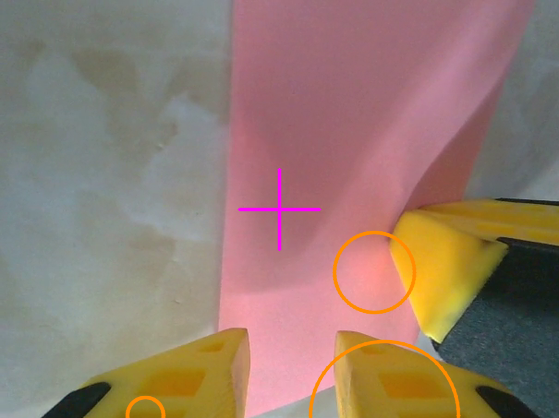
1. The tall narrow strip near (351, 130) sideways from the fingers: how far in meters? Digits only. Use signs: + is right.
+0.016
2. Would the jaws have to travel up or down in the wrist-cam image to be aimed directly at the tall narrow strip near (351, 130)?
up
